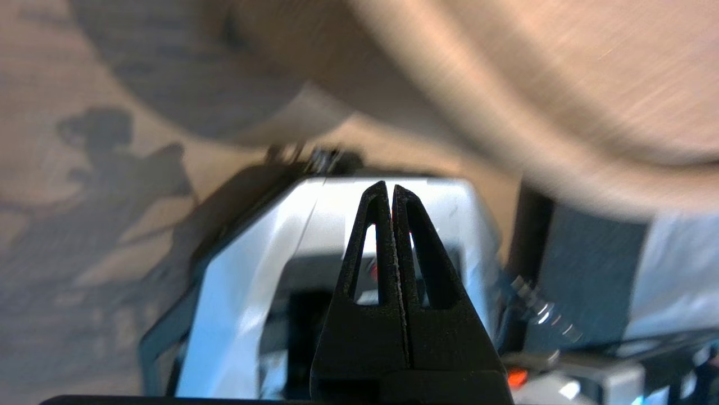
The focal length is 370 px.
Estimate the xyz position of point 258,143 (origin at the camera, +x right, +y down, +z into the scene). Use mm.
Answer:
(-185, -116, 659)

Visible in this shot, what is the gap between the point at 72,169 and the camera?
564 mm

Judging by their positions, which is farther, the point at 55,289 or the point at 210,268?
the point at 55,289

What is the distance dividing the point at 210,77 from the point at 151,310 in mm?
437

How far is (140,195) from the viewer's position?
614 millimetres

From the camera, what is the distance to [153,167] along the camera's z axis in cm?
60.8

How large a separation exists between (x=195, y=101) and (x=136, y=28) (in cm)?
12.4

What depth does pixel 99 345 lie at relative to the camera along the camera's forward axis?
66.2 centimetres

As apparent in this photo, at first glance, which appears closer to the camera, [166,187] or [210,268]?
[210,268]

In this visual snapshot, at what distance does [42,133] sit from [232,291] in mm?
381

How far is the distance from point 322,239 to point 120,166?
14.85 inches

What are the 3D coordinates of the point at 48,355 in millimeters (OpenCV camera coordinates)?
(-547, 259, 635)

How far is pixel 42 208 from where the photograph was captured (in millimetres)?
566

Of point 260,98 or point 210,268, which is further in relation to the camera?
point 260,98

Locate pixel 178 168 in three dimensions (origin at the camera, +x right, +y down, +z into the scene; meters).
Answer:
(-0.311, -0.067, 0.623)

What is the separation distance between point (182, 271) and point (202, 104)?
0.308m

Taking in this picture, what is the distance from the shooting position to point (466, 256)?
22.62 inches

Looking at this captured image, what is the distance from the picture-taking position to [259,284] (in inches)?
18.18

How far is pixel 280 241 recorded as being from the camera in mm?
450

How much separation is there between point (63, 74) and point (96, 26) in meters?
0.082

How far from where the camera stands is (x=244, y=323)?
47.2 centimetres
